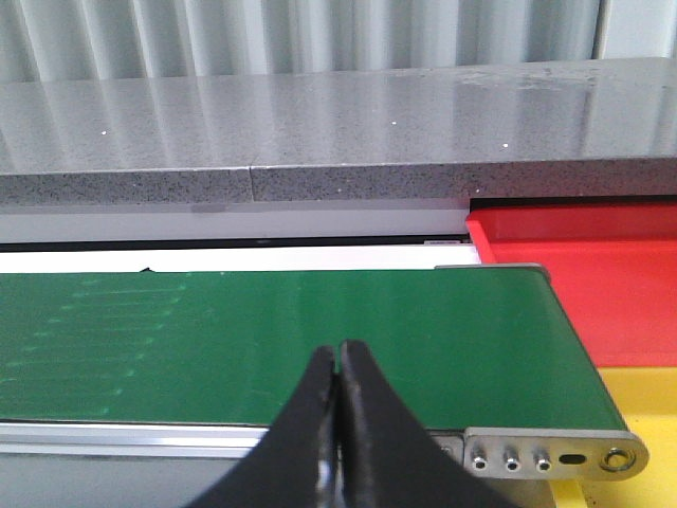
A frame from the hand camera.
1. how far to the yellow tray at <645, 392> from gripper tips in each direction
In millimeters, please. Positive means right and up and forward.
(+188, -128, +167)
